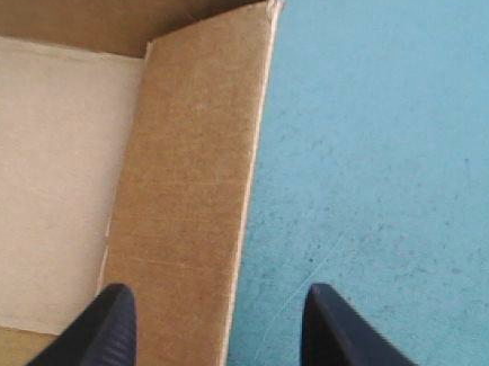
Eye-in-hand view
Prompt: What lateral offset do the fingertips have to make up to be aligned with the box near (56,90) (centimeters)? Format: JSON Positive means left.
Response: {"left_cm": 9.7}

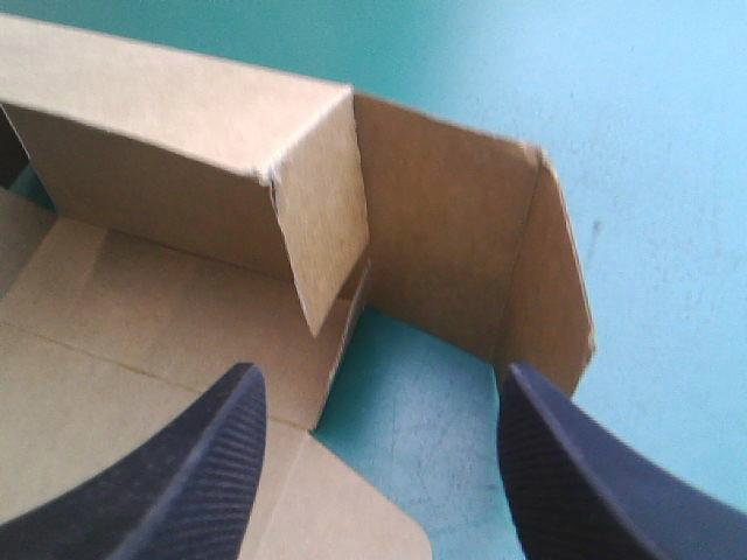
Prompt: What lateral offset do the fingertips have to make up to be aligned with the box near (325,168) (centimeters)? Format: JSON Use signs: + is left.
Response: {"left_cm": 2.7}

